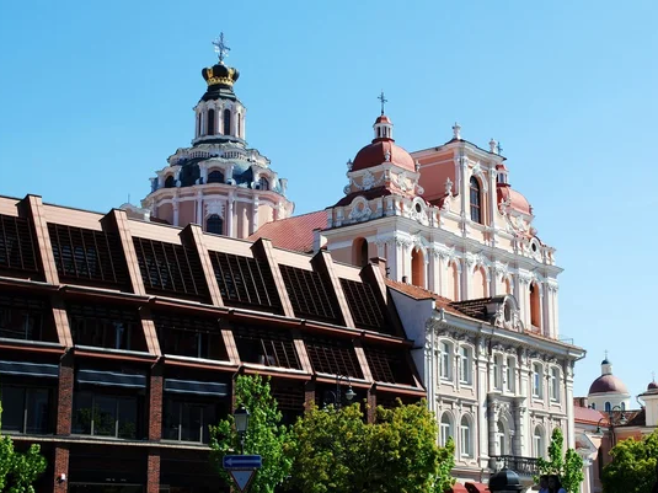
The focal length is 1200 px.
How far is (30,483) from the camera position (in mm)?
42254

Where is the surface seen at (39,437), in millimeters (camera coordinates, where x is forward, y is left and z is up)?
(44627, 10768, -7103)

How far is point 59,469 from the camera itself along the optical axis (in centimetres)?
4485

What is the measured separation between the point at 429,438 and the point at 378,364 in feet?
37.6

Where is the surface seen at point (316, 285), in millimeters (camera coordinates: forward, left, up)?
(59216, 607, -1944)

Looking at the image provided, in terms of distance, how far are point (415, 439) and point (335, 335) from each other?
34.8ft

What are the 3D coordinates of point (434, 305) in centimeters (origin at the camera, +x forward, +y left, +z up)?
(6194, -546, -305)

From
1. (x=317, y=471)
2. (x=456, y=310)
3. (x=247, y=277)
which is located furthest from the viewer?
(x=456, y=310)

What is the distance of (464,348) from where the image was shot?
65.6 m

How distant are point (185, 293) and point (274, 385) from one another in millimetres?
5752

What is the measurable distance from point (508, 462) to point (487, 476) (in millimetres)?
1688

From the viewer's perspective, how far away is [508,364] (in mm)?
69497

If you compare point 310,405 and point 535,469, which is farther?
point 535,469

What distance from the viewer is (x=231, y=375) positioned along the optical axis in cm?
5110

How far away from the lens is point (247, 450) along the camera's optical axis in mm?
45515

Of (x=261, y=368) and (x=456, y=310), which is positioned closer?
(x=261, y=368)

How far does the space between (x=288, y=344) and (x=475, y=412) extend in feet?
49.5

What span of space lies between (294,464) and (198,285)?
9.60 m

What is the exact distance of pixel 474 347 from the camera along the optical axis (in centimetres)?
6605

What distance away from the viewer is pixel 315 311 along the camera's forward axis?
5778cm

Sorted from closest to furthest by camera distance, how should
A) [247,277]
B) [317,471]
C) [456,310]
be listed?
[317,471] < [247,277] < [456,310]

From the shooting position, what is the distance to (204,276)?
52.8 metres
